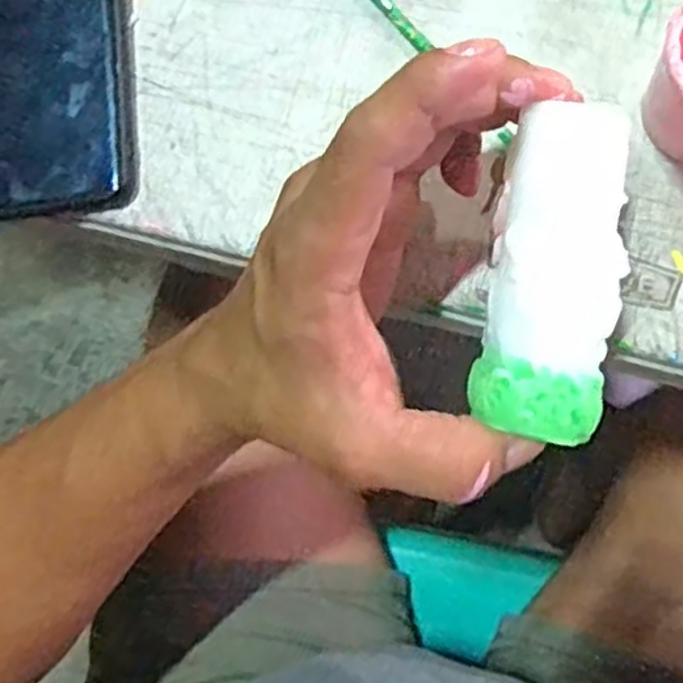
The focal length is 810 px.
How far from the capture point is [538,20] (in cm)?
32.0

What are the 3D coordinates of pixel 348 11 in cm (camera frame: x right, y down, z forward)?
(0.3, -14.5, 33.6)

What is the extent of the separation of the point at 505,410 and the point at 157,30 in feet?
0.745

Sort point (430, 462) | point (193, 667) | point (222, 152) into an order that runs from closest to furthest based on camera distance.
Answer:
point (430, 462) < point (222, 152) < point (193, 667)

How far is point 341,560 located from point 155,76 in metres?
0.358

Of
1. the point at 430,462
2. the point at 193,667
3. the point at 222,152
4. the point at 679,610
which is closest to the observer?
the point at 430,462

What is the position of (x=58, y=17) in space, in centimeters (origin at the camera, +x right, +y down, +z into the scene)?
(-12.3, -14.1, 34.5)

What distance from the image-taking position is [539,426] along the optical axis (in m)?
0.249

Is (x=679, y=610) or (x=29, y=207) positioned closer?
(x=29, y=207)

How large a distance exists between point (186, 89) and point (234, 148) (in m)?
0.035

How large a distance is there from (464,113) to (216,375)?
12.6 centimetres

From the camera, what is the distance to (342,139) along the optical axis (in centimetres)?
22.3

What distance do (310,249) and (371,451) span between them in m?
0.065

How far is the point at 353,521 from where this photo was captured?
60.3cm

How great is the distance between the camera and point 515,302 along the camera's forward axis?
24.8cm

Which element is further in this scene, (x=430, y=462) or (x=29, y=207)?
(x=29, y=207)

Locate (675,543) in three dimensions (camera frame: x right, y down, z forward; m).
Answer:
(0.204, 0.119, 0.504)

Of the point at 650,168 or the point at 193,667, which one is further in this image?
the point at 193,667

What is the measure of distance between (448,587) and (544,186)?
0.454 metres

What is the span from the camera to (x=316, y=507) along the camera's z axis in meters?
0.591

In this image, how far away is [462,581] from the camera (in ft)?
2.105

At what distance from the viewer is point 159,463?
321 millimetres

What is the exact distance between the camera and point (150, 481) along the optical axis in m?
0.327
